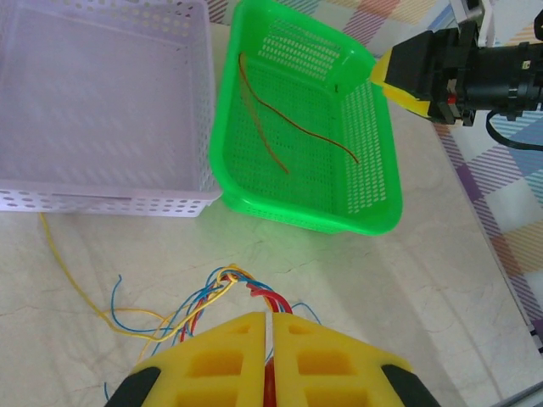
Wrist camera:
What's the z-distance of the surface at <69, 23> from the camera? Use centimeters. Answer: 47.1 cm
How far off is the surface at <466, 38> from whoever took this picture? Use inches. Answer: 11.5 in
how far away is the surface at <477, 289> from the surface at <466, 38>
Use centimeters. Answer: 45.1 cm
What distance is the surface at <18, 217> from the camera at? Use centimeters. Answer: 34.5 cm
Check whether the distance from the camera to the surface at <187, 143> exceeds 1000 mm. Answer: No
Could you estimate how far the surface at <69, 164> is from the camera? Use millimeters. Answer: 388 mm
